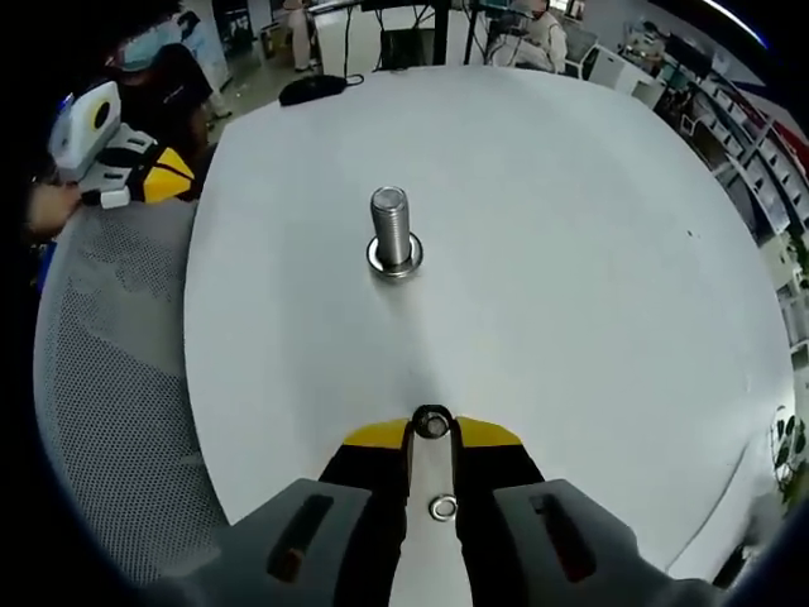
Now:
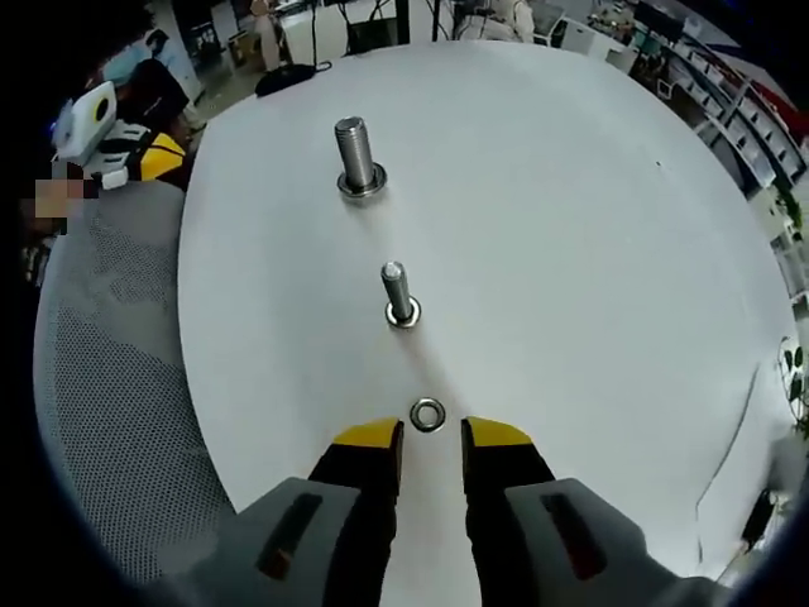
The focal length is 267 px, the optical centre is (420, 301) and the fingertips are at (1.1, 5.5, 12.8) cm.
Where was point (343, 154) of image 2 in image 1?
[377, 229]
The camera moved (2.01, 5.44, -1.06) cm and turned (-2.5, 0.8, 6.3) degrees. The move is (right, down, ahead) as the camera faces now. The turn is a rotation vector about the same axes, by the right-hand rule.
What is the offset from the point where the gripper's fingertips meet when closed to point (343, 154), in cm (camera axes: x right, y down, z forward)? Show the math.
Match in image 1: (377, 229)
Lens distortion: too large to triangulate
Depth by eye ≈ 15.1 cm
Right of the camera ≈ -5.1 cm
Down from the camera ≈ -9.6 cm
From the fingertips = (right, down, depth) − fingertips = (-5.1, -9.6, 15.1) − (1.1, 5.5, 12.8) = (-6.2, -15.1, 2.3) cm
Would the fingertips close on that exact spot? no
